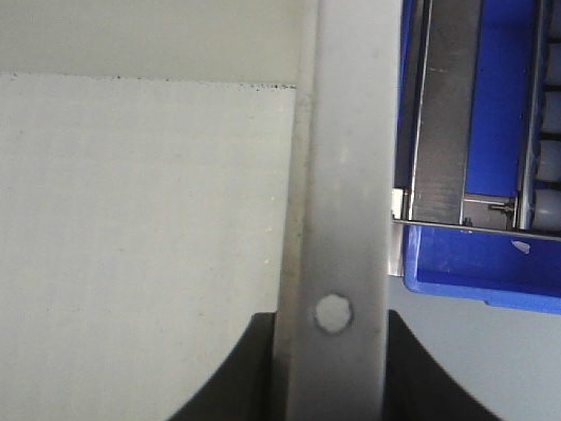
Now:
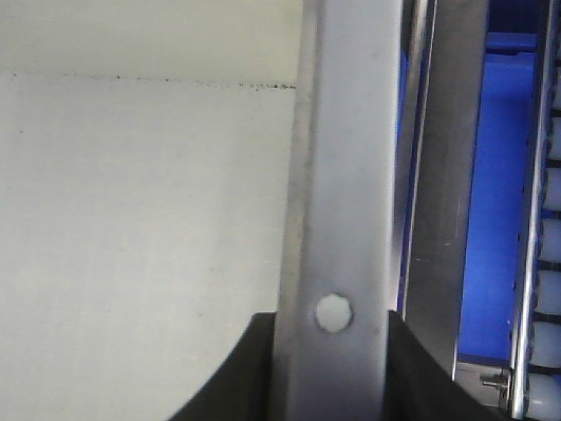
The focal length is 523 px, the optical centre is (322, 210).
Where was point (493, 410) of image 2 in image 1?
[501, 232]
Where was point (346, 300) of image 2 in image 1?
moved
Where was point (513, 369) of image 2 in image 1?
[520, 192]
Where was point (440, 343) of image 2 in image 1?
[452, 145]
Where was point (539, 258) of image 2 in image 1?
[545, 83]
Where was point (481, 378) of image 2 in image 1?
[489, 206]
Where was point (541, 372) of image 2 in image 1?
[547, 188]
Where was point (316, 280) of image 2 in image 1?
moved
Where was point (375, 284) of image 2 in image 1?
moved
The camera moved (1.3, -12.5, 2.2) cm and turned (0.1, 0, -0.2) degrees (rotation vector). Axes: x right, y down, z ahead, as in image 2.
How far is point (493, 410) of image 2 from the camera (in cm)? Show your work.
Match in image 1: (501, 232)
Lens distortion: small
Without the rotation = (501, 232) rotated by (-0.1, 0, 0.2) degrees = (501, 234)
Shift in y = 234 − 410 = -176 px
Pixels from centre = 234 − 210 = 24 px
Depth = (focal length × move down − pixels from centre × move ahead) / shift = (523 × (-12.5) − 24 × 2.2) / (-176) = (-6537.5 − 52.8) / (-176) = -6590.3 / (-176) = 37.4 cm
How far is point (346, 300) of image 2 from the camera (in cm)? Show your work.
Match in image 1: it moved, so can't triangulate
Depth ≈ 8.7 cm
